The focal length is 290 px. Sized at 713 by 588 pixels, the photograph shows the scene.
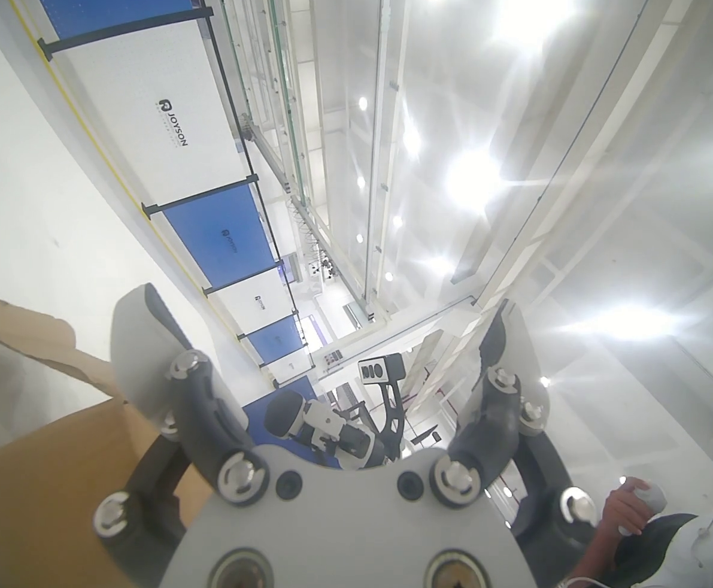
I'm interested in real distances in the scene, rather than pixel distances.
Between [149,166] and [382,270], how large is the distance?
5033 millimetres

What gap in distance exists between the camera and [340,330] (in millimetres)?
7608

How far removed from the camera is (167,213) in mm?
2861

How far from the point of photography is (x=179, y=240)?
10.306 ft

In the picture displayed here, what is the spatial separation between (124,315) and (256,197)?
3393 millimetres

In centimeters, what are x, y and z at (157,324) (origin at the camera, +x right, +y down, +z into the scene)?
(-6.0, 0.9, 8.4)

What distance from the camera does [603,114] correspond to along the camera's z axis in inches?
131.45

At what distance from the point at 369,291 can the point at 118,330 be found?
729.1 centimetres

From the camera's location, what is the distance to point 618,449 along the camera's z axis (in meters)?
4.553

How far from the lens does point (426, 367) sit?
318.44 inches

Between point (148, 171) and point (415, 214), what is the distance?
434.4 cm

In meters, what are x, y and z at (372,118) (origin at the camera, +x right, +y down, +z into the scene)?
(0.267, -2.892, 4.600)

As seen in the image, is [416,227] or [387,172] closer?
[387,172]

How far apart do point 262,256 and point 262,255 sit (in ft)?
0.070

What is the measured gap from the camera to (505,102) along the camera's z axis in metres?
3.836

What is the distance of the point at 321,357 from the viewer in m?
6.825

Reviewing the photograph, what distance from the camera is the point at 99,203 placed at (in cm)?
38.0

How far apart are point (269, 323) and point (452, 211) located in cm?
386.1

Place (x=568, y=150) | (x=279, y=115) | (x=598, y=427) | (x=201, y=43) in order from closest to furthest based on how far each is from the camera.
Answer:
(x=201, y=43), (x=568, y=150), (x=598, y=427), (x=279, y=115)

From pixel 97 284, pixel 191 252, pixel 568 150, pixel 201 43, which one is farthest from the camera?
pixel 568 150

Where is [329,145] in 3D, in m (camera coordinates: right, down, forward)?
(-0.542, -2.980, 5.653)

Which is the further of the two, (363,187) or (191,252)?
(363,187)

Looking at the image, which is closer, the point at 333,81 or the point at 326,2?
the point at 326,2
